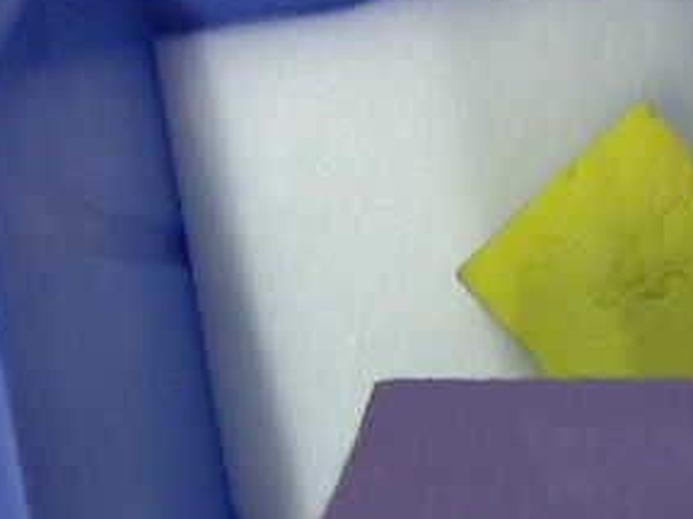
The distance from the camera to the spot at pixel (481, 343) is 34.4 centimetres.
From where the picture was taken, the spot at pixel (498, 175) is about 34.6 centimetres away.
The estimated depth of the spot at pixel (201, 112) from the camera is 36.9 centimetres.
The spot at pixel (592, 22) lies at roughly 34.4 centimetres from the camera.
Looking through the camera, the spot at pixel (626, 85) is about 34.0 centimetres away.
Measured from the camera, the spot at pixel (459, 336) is 34.5 centimetres away.
